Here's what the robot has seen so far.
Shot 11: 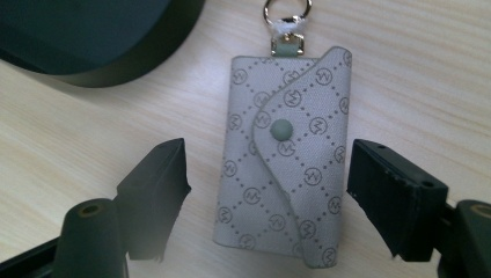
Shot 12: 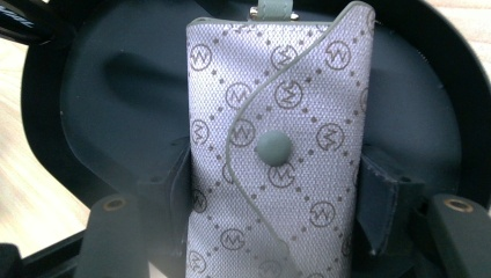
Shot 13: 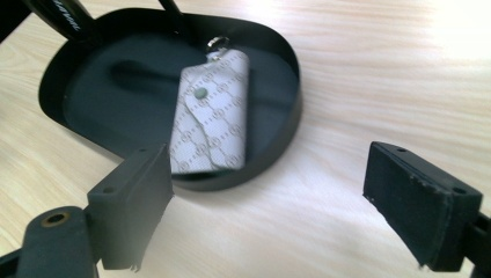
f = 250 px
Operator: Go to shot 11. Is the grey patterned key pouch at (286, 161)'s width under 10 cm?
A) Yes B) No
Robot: A
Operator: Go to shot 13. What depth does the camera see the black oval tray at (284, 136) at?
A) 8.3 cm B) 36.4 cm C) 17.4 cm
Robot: C
